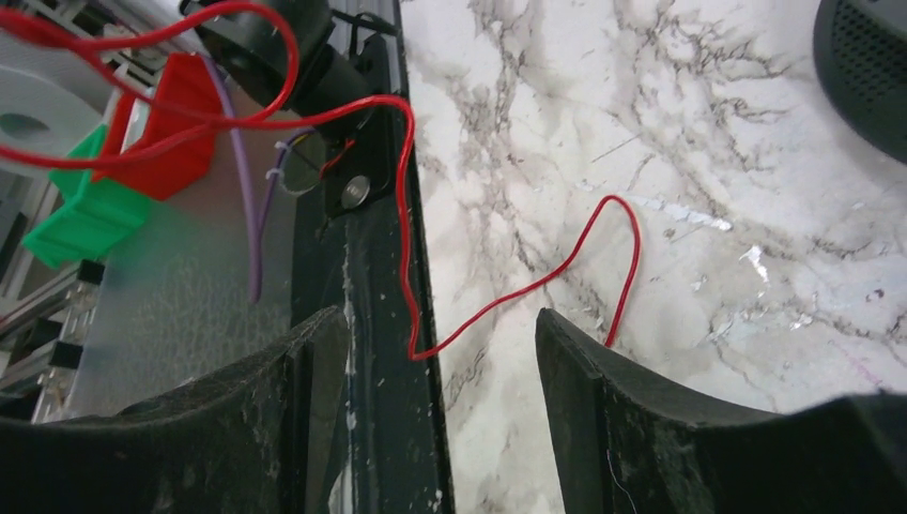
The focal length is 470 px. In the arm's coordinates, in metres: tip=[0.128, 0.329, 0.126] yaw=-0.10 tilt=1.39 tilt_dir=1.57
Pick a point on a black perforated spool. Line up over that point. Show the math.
Black perforated spool: at (861, 47)
Where the gripper would land: (560, 388)
Error right in the image ≈ 0.168 m
Error up in the image ≈ 0.135 m
Image right, in the arm's axes = (cos(yaw), sin(yaw)) = (cos(-0.10), sin(-0.10)) = (0.995, -0.100)
Image up, in the arm's axes = (-sin(yaw), cos(yaw)) = (0.100, 0.995)
Move = error right × image right + error up × image up = 0.168 × (0.995, -0.100) + 0.135 × (0.100, 0.995) = (0.181, 0.118) m
Target = tip + move = (0.128, 0.329) + (0.181, 0.118) = (0.309, 0.447) m
Distance to move = √(0.181² + 0.118²) = 0.216 m
Lined up before moving (within 0.02 m)? 0.216 ≥ 0.02, so no
